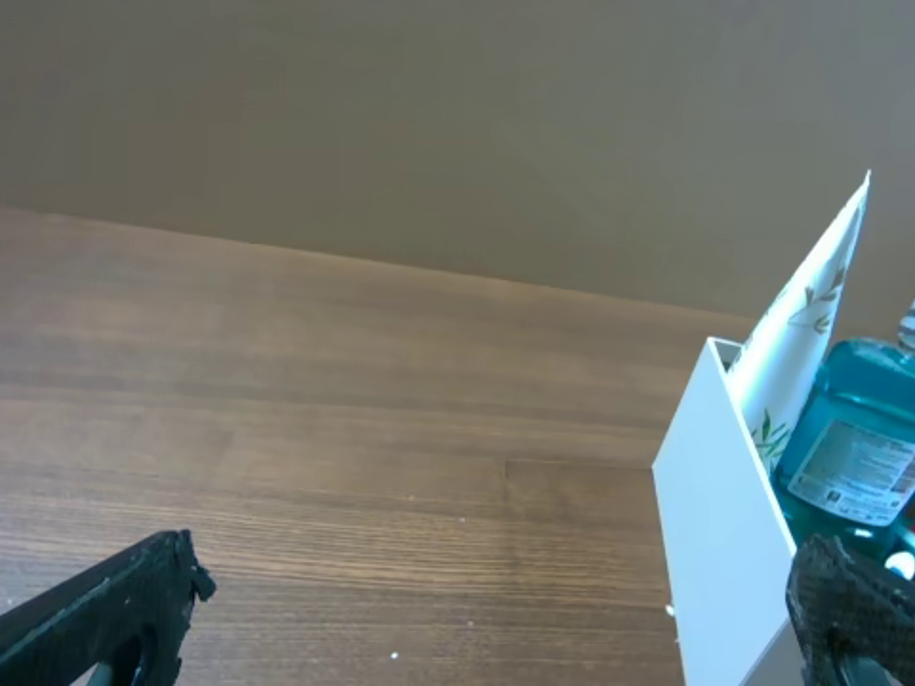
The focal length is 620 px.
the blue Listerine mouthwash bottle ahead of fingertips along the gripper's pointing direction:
8 inches.
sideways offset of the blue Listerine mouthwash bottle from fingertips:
Right: 8 inches.
